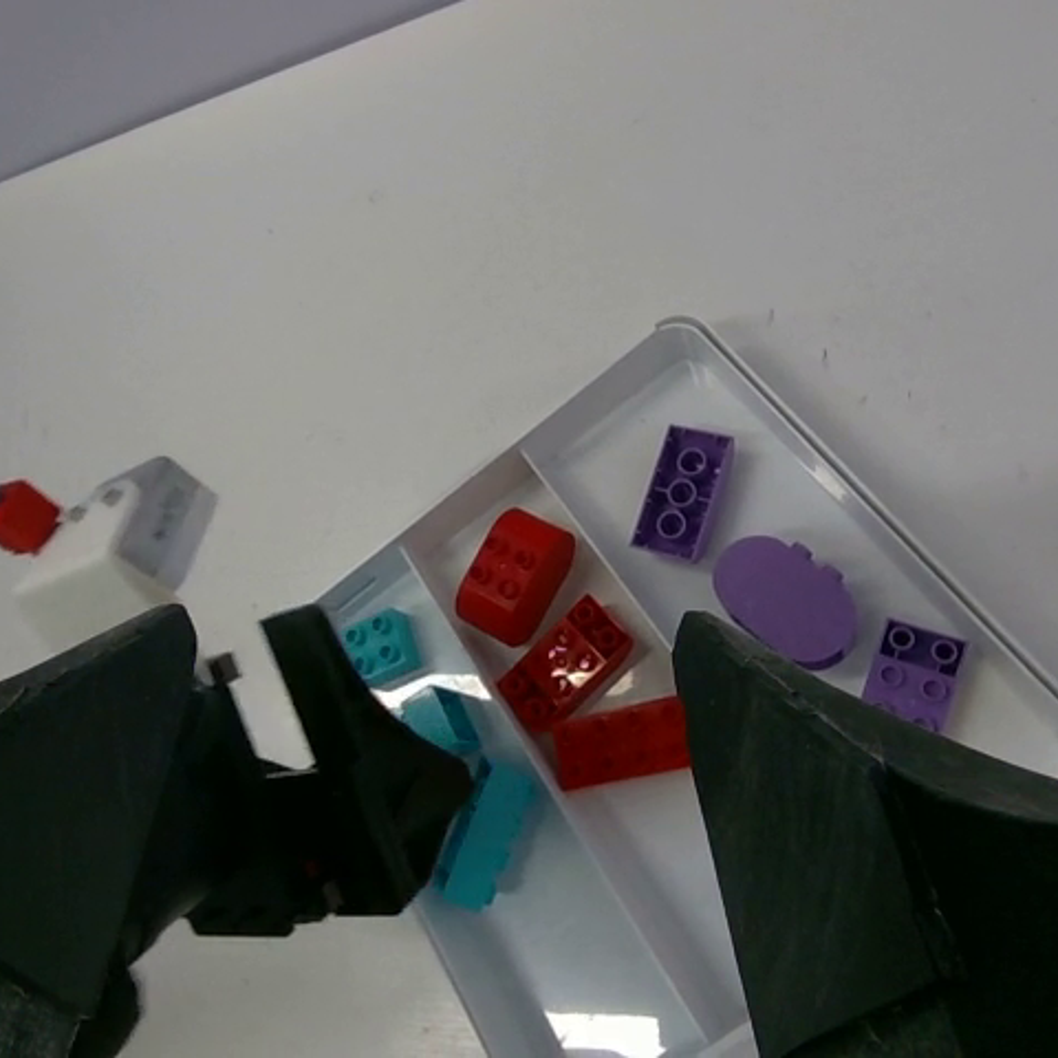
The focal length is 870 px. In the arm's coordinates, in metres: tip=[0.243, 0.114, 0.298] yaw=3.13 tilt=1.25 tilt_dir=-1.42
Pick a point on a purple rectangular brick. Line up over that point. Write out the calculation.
Purple rectangular brick: at (686, 486)
Where the gripper would land: (722, 756)
Offset right in the picture ≈ -0.001 m
Offset up in the picture ≈ 0.124 m
Picture right, in the arm's axes = (cos(yaw), sin(yaw)) = (cos(3.13), sin(3.13)) = (-1.000, 0.012)
Picture up, in the arm's axes = (-sin(yaw), cos(yaw)) = (-0.012, -1.000)
Move = offset right × picture right + offset up × picture up = -0.001 × (-1.000, 0.012) + 0.124 × (-0.012, -1.000) = (0.000, -0.124) m
Target = tip + move = (0.243, 0.114) + (0.000, -0.124) = (0.243, -0.010) m
Distance to move = √(0.000² + (-0.124)²) = 0.124 m
Lined up before moving (within 0.02 m)? 0.124 ≥ 0.02, so no
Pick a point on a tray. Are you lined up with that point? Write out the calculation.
Tray: at (598, 953)
Where the gripper would land: (722, 756)
Offset right in the picture ≈ -0.060 m
Offset up in the picture ≈ -0.084 m
Picture right, in the arm's axes = (cos(yaw), sin(yaw)) = (cos(3.13), sin(3.13)) = (-1.000, 0.012)
Picture up, in the arm's axes = (-sin(yaw), cos(yaw)) = (-0.012, -1.000)
Move = offset right × picture right + offset up × picture up = -0.060 × (-1.000, 0.012) + (-0.084) × (-0.012, -1.000) = (0.061, 0.083) m
Target = tip + move = (0.243, 0.114) + (0.061, 0.083) = (0.304, 0.197) m
Distance to move = √(0.061² + 0.083²) = 0.103 m
Lined up (within 0.02 m)? 0.103 ≥ 0.02, so no
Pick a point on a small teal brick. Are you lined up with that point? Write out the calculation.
Small teal brick: at (382, 649)
Where the gripper would land: (722, 756)
Offset right in the picture ≈ -0.159 m
Offset up in the picture ≈ 0.056 m
Picture right, in the arm's axes = (cos(yaw), sin(yaw)) = (cos(3.13), sin(3.13)) = (-1.000, 0.012)
Picture up, in the arm's axes = (-sin(yaw), cos(yaw)) = (-0.012, -1.000)
Move = offset right × picture right + offset up × picture up = -0.159 × (-1.000, 0.012) + 0.056 × (-0.012, -1.000) = (0.158, -0.058) m
Target = tip + move = (0.243, 0.114) + (0.158, -0.058) = (0.401, 0.056) m
Distance to move = √(0.158² + (-0.058)²) = 0.168 m
Lined up (within 0.02 m)? 0.168 ≥ 0.02, so no
